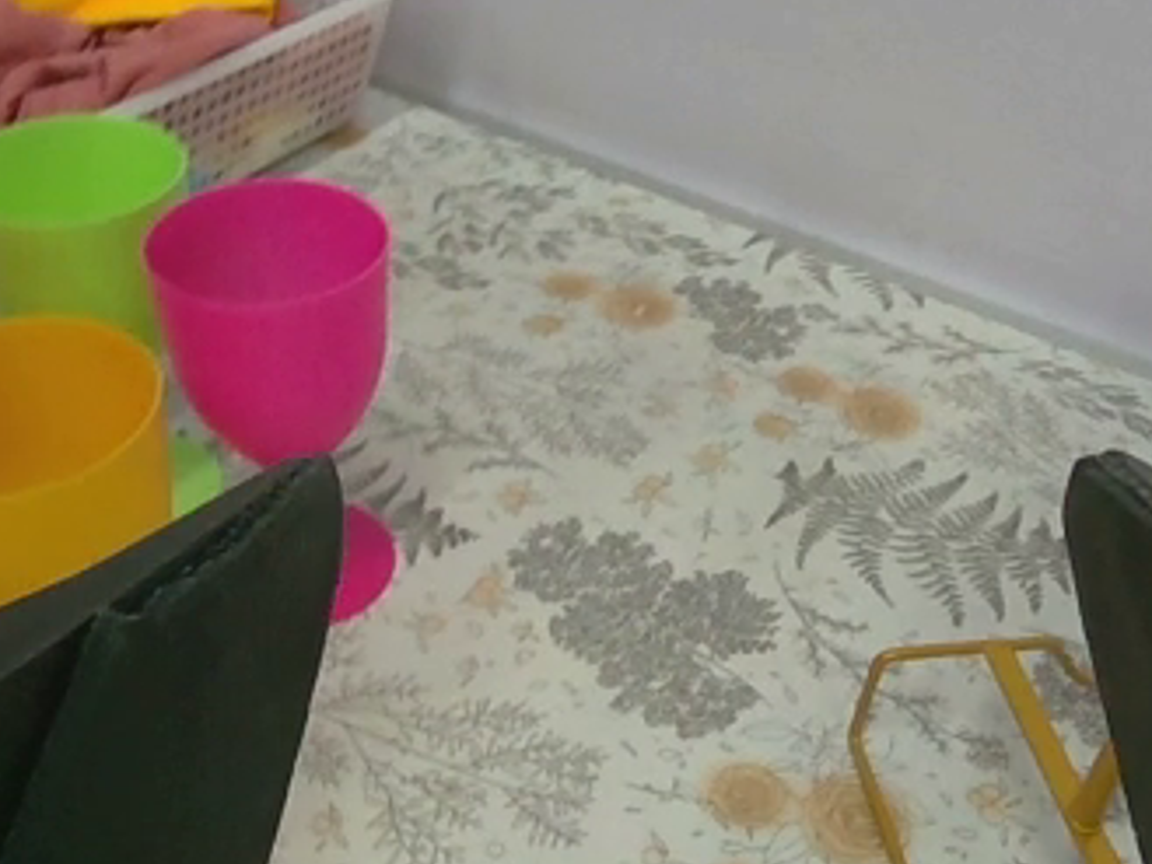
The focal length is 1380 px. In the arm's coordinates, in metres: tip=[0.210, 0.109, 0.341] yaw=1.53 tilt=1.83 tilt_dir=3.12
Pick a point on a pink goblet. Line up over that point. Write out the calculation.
Pink goblet: pixel (267, 271)
Where the gripper would land: below the image
Offset right in the image ≈ -0.160 m
Offset up in the image ≈ 0.327 m
Image right, in the arm's axes = (cos(yaw), sin(yaw)) = (cos(1.53), sin(1.53)) = (0.041, 0.999)
Image up, in the arm's axes = (-sin(yaw), cos(yaw)) = (-0.999, 0.041)
Move = offset right × image right + offset up × image up = -0.160 × (0.041, 0.999) + 0.327 × (-0.999, 0.041) = (-0.333, -0.146) m
Target = tip + move = (0.210, 0.109) + (-0.333, -0.146) = (-0.123, -0.037) m
Length of the move = √((-0.333)² + (-0.146)²) = 0.364 m
Lined up before moving (within 0.02 m)? 0.364 ≥ 0.02, so no
